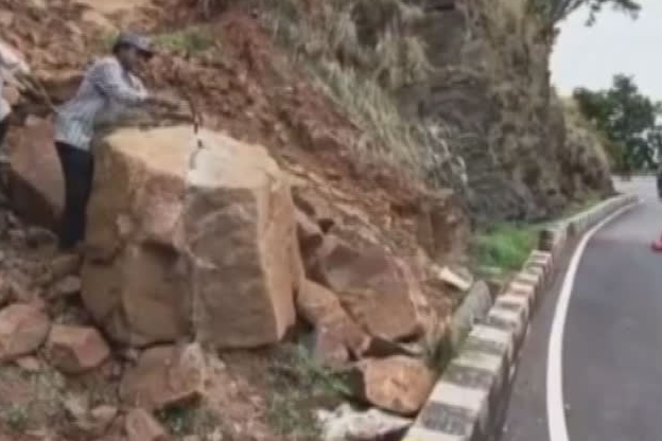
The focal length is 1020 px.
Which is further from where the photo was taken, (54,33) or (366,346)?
(54,33)

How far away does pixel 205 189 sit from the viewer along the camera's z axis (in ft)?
17.5

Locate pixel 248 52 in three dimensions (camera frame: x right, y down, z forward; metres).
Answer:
(-0.70, -1.43, 8.64)

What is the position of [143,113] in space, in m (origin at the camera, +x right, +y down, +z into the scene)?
(-1.20, -0.68, 6.53)

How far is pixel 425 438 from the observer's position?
193 inches

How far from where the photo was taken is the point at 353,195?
799 centimetres

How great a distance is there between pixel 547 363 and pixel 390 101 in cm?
407

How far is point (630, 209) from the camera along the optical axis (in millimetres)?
28017

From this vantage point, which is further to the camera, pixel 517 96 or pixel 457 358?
pixel 517 96

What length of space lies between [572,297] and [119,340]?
6788 millimetres

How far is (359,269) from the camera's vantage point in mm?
6366

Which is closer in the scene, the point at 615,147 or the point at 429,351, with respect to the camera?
the point at 429,351

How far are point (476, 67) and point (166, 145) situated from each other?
29.6 ft

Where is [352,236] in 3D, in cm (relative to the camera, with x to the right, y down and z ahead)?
(15, 11, 677)

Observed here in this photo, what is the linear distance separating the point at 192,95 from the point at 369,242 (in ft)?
6.49

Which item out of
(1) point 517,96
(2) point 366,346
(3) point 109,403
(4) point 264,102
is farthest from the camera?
(1) point 517,96

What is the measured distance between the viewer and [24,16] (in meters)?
8.54

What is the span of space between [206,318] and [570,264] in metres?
9.49

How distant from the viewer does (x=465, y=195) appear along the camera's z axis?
1236 centimetres

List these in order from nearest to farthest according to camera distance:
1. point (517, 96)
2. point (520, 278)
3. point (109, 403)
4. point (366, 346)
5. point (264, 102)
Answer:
point (109, 403) → point (366, 346) → point (264, 102) → point (520, 278) → point (517, 96)

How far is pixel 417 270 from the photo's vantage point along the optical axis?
7847mm

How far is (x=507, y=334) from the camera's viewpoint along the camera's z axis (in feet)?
24.2

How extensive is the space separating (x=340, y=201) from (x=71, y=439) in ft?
11.1
